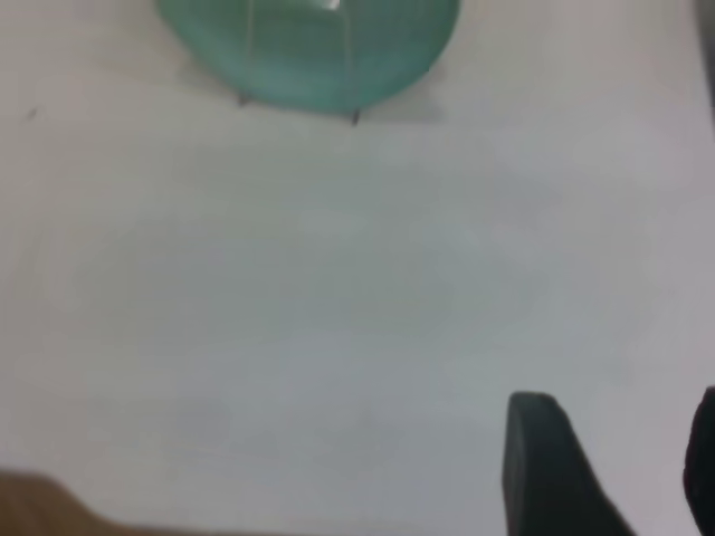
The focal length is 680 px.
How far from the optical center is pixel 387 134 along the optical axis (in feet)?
1.67

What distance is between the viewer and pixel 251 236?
1.524ft

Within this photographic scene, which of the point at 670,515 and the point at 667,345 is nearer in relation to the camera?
the point at 670,515

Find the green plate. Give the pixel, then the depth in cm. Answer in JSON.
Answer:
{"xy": [307, 46], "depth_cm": 50.1}

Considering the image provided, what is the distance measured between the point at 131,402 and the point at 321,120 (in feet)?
0.80

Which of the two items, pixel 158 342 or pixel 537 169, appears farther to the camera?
pixel 537 169

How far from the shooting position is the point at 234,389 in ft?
1.37

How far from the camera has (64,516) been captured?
1.251 feet

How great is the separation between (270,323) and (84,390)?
0.387ft

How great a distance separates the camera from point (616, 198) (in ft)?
1.63

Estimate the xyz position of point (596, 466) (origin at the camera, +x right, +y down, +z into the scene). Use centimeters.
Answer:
(14.7, 11.6, 41.4)

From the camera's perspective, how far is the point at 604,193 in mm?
499

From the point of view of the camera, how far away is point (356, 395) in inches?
16.61

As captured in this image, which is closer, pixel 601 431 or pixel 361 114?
pixel 601 431

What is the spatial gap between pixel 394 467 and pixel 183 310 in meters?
0.17

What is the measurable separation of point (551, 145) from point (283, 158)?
0.20m

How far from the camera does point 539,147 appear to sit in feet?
1.68

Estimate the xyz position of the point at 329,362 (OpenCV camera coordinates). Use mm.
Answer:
(-14, 56, 430)
